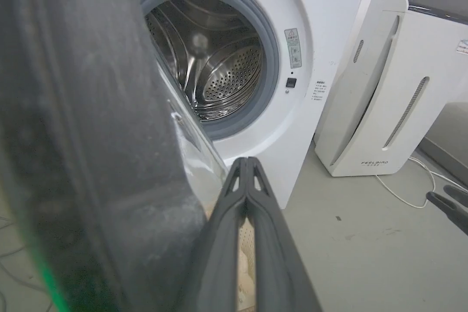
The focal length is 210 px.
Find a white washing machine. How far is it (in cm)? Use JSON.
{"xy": [268, 37], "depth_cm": 41.7}
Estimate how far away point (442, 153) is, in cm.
121.1
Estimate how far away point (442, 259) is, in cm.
69.6
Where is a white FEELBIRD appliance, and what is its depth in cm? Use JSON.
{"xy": [421, 35], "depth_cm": 60.7}
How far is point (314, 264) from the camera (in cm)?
64.0
